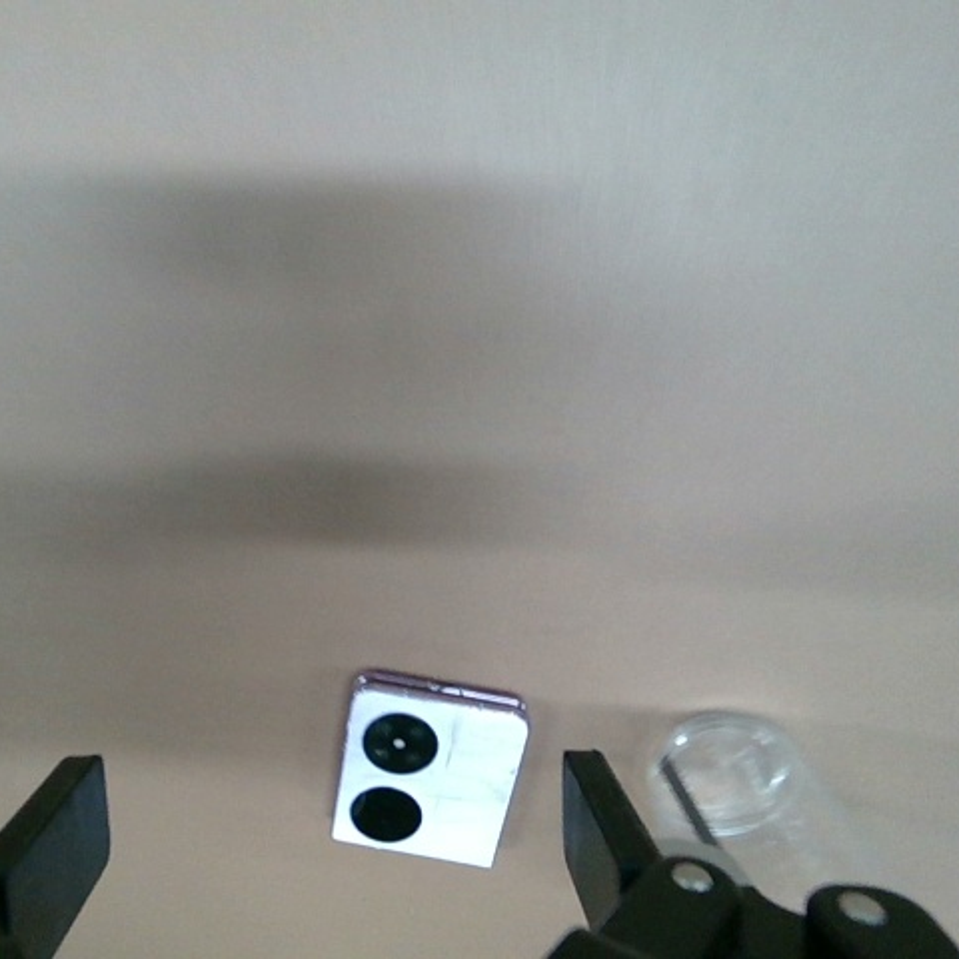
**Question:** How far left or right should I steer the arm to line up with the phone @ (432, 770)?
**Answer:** right by 3.2cm

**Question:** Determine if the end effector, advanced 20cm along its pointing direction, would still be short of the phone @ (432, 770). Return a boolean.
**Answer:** false

